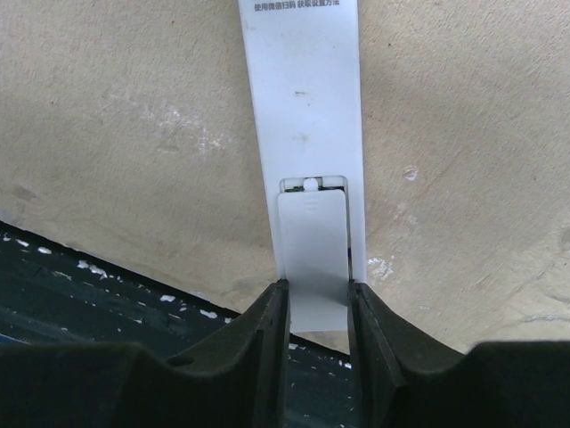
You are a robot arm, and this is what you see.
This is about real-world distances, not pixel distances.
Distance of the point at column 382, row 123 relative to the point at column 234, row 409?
~11.6cm
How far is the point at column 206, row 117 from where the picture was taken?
~15.3cm
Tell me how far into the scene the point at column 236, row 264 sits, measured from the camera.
~17.9cm
